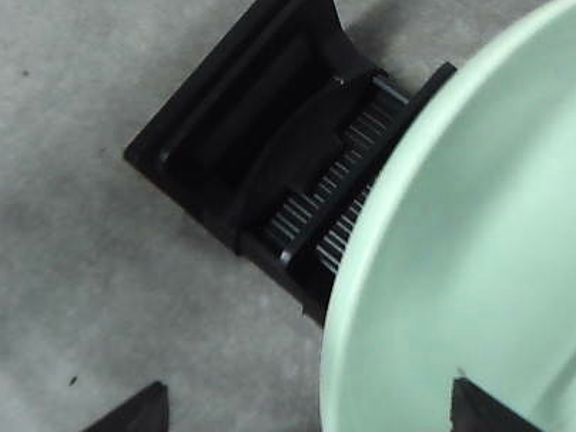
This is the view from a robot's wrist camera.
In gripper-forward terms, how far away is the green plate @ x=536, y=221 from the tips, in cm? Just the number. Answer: 9.8
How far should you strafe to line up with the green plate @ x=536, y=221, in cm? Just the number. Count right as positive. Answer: 7.6
